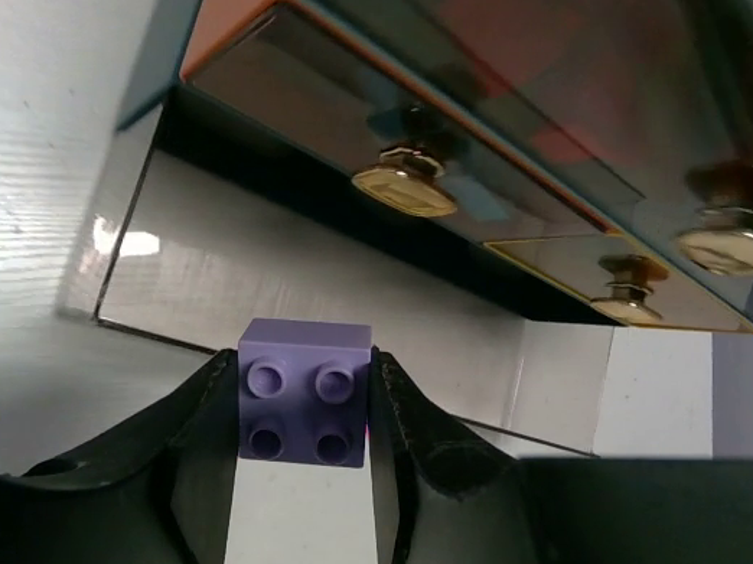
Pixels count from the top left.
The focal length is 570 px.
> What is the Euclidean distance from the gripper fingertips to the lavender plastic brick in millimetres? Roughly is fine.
Roughly 17 mm
